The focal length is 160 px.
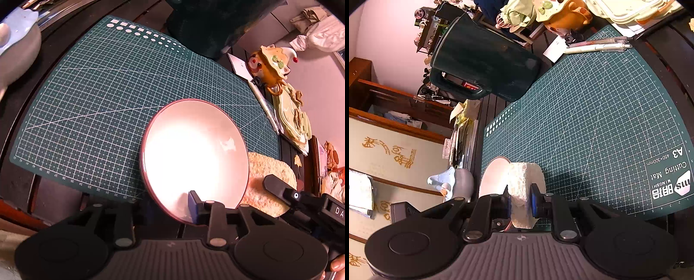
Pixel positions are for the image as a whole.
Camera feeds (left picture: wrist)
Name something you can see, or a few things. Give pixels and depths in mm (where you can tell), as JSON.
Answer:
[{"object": "green cutting mat", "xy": [108, 97], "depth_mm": 178}, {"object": "pale sponge", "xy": [267, 172], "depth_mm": 148}, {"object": "dark tabletop", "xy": [19, 183]}, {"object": "bowl", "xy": [194, 159], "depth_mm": 148}, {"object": "dark green pitcher", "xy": [207, 26], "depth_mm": 211}]

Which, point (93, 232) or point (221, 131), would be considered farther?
point (221, 131)

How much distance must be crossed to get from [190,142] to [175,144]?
1.6 centimetres

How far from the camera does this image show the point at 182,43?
25.7 centimetres

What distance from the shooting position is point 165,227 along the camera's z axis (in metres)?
0.18

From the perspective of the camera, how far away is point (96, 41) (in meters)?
0.18

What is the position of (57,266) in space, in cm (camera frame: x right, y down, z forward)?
(-4.1, 4.0, 3.6)

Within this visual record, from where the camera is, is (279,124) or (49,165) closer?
(49,165)

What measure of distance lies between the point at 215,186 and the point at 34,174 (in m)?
0.20

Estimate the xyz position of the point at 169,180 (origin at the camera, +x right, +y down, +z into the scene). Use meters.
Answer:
(-0.002, 0.019, 0.133)

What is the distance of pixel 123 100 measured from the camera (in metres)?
0.19

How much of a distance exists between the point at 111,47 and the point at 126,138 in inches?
6.19

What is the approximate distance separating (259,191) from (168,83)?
0.19 m

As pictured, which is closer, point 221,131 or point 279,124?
point 221,131

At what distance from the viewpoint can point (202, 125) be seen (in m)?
0.15

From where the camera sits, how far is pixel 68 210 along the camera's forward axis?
0.14 metres

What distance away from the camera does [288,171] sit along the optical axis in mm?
143

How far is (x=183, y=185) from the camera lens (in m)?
0.14
